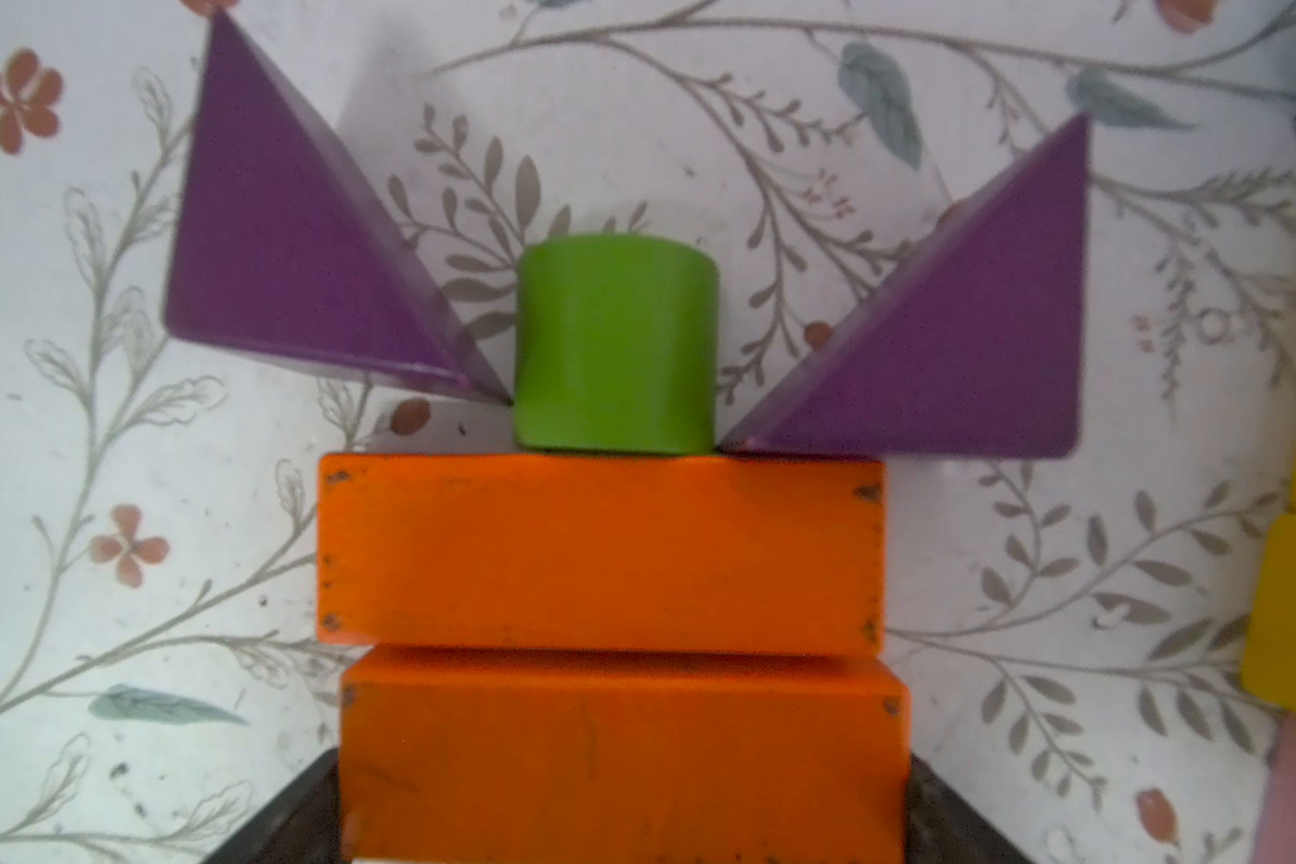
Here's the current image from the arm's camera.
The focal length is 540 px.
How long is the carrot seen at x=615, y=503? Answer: About 8.8 centimeters.
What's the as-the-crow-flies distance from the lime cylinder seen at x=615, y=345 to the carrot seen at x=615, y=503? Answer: Roughly 2.2 centimeters in a straight line.
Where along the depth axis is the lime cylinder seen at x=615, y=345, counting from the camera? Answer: Roughly 8.2 centimeters from the viewpoint.
